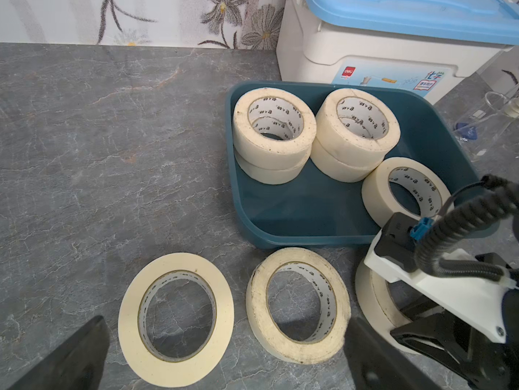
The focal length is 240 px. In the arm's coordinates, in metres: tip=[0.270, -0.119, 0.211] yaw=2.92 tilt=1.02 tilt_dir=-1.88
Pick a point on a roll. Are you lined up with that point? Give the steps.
Roll: pixel (165, 371)
Going straight down, the gripper lands at: (198, 343)
Gap right in the picture ≈ -0.031 m
Gap up in the picture ≈ -0.022 m
Picture right, in the arm's axes = (cos(yaw), sin(yaw)) = (cos(2.92), sin(2.92)) = (-0.976, 0.220)
Picture up, in the arm's axes = (-sin(yaw), cos(yaw)) = (-0.220, -0.976)
Move = gap right · picture right + gap up · picture up = -0.031 · (-0.976, 0.220) + (-0.022) · (-0.220, -0.976) = (0.035, 0.015) m
Goal = tip + move = (0.270, -0.119) + (0.035, 0.015) = (0.305, -0.104) m
Distance to move = √(0.035² + 0.015²) = 0.038 m
Lined up (within 0.02 m)? 0.038 ≥ 0.02, so no
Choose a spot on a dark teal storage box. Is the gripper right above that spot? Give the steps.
Dark teal storage box: pixel (308, 212)
Going straight down, the gripper lands at: (198, 343)
Gap right in the picture ≈ 0.153 m
Gap up in the picture ≈ 0.157 m
Picture right, in the arm's axes = (cos(yaw), sin(yaw)) = (cos(2.92), sin(2.92)) = (-0.976, 0.220)
Picture up, in the arm's axes = (-sin(yaw), cos(yaw)) = (-0.220, -0.976)
Move = gap right · picture right + gap up · picture up = 0.153 · (-0.976, 0.220) + 0.157 · (-0.220, -0.976) = (-0.184, -0.120) m
Goal = tip + move = (0.270, -0.119) + (-0.184, -0.120) = (0.086, -0.239) m
Distance to move = √((-0.184)² + (-0.120)²) = 0.220 m
Lined up (within 0.02 m)? 0.220 ≥ 0.02, so no
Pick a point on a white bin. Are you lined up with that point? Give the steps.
White bin: pixel (407, 33)
Going straight down, the gripper lands at: (198, 343)
Gap right in the picture ≈ 0.251 m
Gap up in the picture ≈ 0.328 m
Picture right, in the arm's axes = (cos(yaw), sin(yaw)) = (cos(2.92), sin(2.92)) = (-0.976, 0.220)
Picture up, in the arm's axes = (-sin(yaw), cos(yaw)) = (-0.220, -0.976)
Move = gap right · picture right + gap up · picture up = 0.251 · (-0.976, 0.220) + 0.328 · (-0.220, -0.976) = (-0.317, -0.265) m
Goal = tip + move = (0.270, -0.119) + (-0.317, -0.265) = (-0.047, -0.384) m
Distance to move = √((-0.317)² + (-0.265)²) = 0.413 m
Lined up (within 0.02 m)? 0.413 ≥ 0.02, so no
